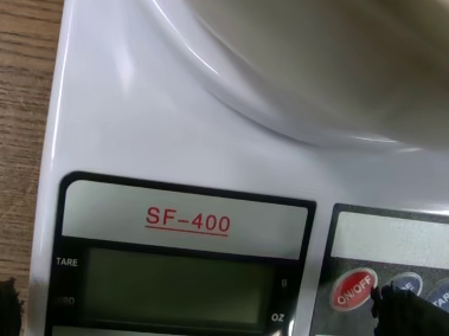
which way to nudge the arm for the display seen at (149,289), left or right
left
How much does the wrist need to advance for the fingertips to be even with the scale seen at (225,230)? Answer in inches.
0.6 inches
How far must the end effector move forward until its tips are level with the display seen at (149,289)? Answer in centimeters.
0.8 centimeters
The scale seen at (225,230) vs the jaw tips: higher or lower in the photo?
higher
